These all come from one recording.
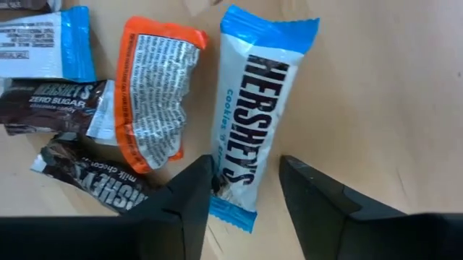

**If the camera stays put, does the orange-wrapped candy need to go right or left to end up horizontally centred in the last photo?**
Right

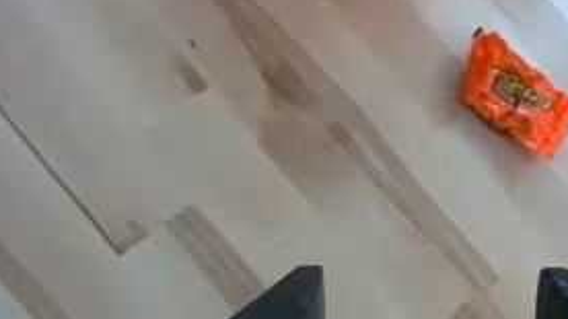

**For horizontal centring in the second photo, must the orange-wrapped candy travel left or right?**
Left

